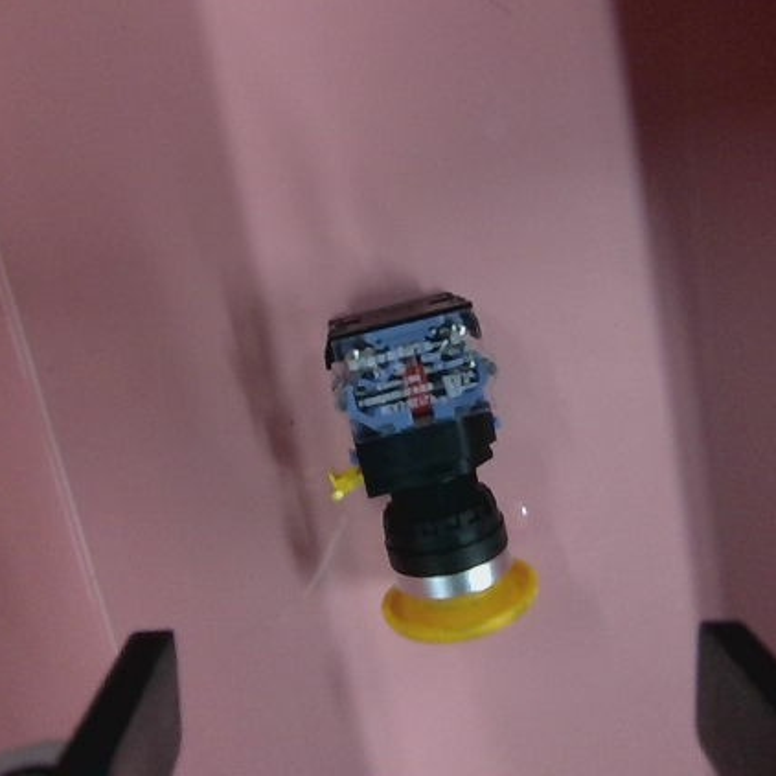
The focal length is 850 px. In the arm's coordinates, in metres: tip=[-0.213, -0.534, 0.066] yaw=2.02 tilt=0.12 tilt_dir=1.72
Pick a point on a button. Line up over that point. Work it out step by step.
Button: at (429, 453)
Going straight down, the gripper lands at: (403, 568)
Offset right in the image: about 0.006 m
Offset up in the image: about 0.028 m
Image right, in the arm's axes = (cos(yaw), sin(yaw)) = (cos(2.02), sin(2.02)) = (-0.434, 0.901)
Image up, in the arm's axes = (-sin(yaw), cos(yaw)) = (-0.901, -0.434)
Move = offset right * image right + offset up * image up = 0.006 * (-0.434, 0.901) + 0.028 * (-0.901, -0.434) = (-0.028, -0.007) m
New position = tip + move = (-0.213, -0.534) + (-0.028, -0.007) = (-0.241, -0.541) m
Distance to move = sqrt((-0.028)^2 + (-0.007)^2) = 0.029 m
Lined up already (within 0.02 m)? 0.029 >= 0.02, so no
